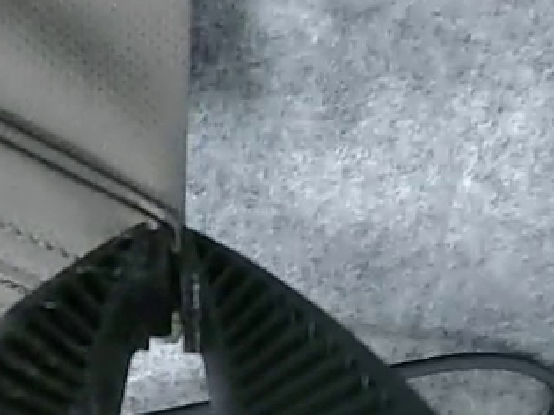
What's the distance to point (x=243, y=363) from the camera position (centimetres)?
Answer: Roughly 10.4 cm from the viewpoint.
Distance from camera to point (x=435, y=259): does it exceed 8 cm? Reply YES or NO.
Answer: YES
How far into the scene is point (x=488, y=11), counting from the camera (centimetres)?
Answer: That's 14.4 cm.
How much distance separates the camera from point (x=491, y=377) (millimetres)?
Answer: It's 193 mm away.
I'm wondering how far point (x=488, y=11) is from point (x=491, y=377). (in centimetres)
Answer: It's about 9.0 cm.
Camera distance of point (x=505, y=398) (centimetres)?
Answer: Approximately 19.7 cm.
